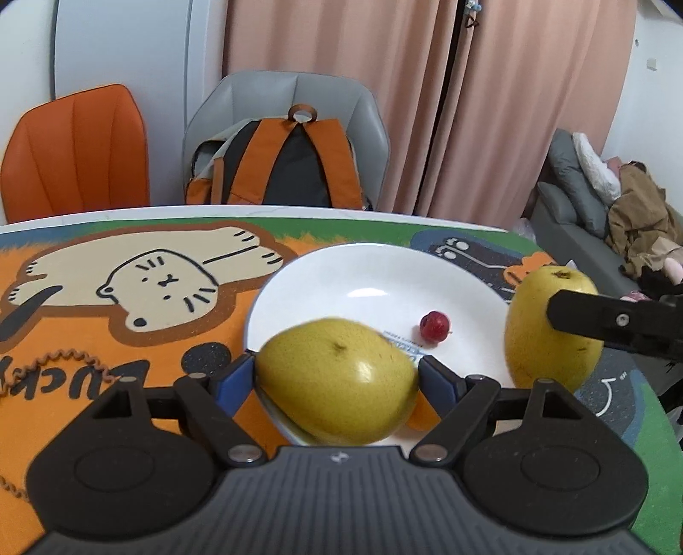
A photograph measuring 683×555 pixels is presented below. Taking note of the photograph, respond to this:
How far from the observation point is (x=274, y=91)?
0.650 meters

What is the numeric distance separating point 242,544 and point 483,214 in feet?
6.522

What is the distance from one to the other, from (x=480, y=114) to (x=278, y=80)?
1.130 m

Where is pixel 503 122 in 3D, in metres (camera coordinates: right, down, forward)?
(0.873, -0.855, 1.358)

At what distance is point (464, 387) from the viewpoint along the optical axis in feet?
0.340

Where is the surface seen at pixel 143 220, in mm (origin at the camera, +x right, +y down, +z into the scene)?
(-239, -78, 332)

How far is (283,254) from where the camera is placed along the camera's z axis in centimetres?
31.5

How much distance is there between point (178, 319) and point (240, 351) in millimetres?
61

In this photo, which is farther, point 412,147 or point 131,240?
point 412,147

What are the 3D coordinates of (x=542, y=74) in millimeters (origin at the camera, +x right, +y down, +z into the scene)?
(1119, -1149, 1179)

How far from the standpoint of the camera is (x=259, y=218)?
0.365m

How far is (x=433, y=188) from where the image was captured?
1.543 meters

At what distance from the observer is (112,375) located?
0.178 meters

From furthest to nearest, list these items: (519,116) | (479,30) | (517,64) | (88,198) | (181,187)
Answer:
(519,116), (517,64), (479,30), (181,187), (88,198)

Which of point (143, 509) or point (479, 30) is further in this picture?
point (479, 30)

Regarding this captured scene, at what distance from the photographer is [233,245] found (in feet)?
1.033

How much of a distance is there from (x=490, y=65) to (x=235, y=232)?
1530 mm

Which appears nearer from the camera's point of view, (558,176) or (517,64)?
(517,64)

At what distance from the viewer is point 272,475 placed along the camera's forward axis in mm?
51

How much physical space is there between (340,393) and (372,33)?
1.439 metres

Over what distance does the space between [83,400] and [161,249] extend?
18.0 cm

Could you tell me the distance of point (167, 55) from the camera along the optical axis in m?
0.623

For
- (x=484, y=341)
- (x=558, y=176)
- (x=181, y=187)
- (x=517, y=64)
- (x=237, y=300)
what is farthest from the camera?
(x=558, y=176)
